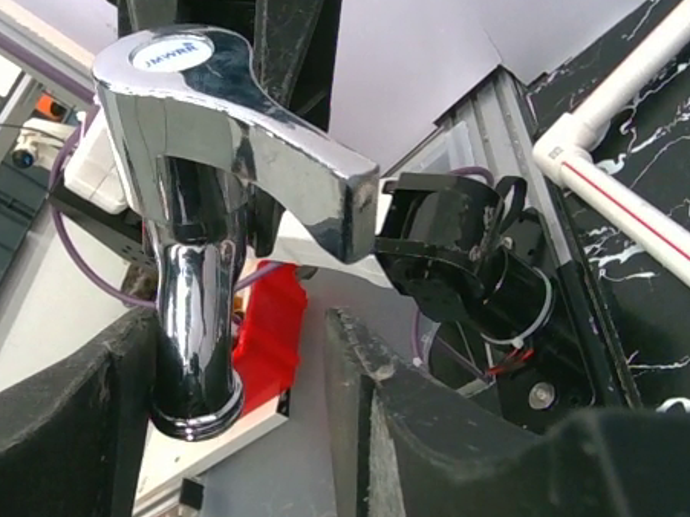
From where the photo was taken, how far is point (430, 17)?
682 mm

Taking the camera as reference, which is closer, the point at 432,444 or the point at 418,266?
the point at 432,444

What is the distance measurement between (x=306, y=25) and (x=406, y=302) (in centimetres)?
48.6

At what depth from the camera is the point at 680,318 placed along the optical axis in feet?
1.403

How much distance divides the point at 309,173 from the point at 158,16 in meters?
0.104

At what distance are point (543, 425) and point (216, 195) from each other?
387 mm

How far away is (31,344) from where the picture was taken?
87.82 inches

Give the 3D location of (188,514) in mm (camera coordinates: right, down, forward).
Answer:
(-180, 293, 750)

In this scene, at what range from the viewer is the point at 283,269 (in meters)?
0.787

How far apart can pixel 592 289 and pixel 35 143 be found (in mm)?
1150

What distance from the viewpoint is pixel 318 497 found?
1.970ft

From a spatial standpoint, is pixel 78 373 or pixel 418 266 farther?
pixel 418 266

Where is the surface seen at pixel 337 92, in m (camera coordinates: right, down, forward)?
(-0.010, -0.186, 0.740)

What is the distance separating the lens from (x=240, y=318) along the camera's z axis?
70.3 cm

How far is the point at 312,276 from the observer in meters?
0.820

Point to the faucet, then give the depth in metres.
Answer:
(196, 172), 0.117 metres

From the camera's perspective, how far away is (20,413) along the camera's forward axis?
8.0 cm

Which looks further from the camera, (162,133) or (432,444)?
(162,133)
